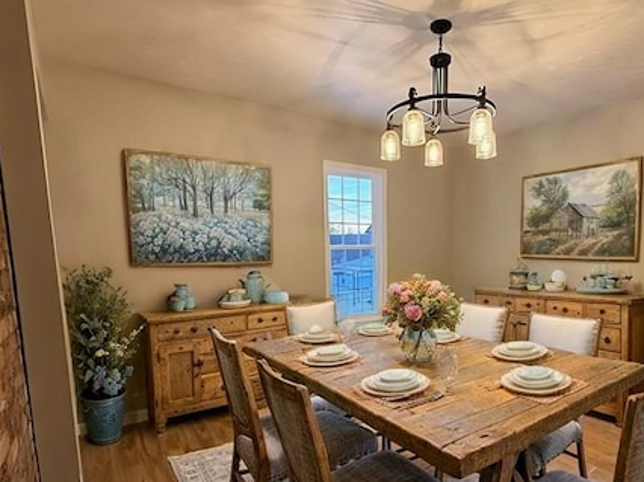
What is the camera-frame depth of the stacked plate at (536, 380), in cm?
172.8
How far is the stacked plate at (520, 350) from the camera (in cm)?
218.4
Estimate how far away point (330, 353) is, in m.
2.129
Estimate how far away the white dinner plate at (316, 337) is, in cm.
253.3
